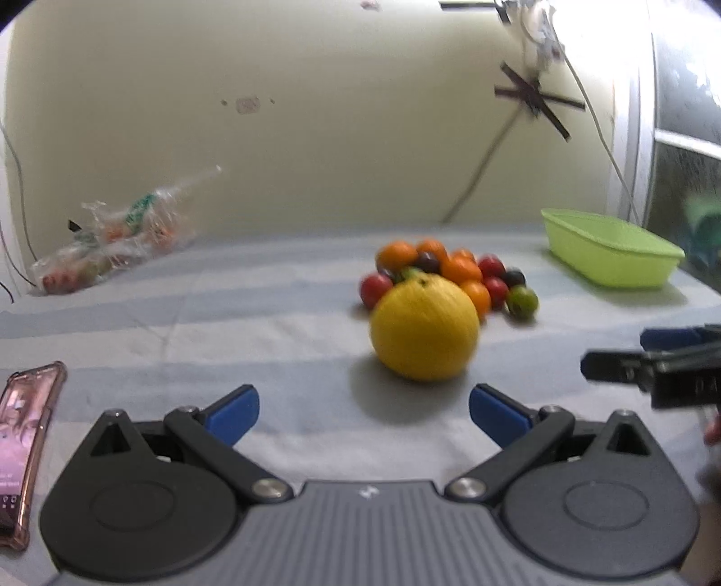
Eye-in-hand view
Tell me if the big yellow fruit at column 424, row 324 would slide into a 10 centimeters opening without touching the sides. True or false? True.
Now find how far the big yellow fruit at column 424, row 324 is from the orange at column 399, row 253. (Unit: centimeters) Around 14.1 centimeters.
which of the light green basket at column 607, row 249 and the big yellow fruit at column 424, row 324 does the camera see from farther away The light green basket.
